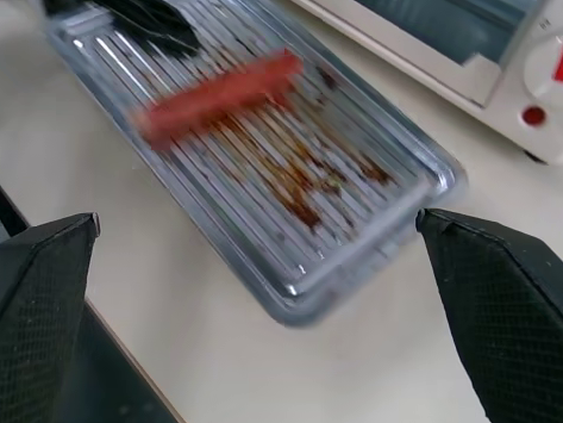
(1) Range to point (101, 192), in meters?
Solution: 0.293 m.
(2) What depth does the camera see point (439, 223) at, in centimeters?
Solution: 9.8 cm.
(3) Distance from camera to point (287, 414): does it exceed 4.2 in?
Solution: Yep.
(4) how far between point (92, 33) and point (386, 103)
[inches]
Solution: 7.2 in.
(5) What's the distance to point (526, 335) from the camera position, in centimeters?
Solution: 7.2 cm.
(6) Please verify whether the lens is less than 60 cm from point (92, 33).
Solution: Yep.
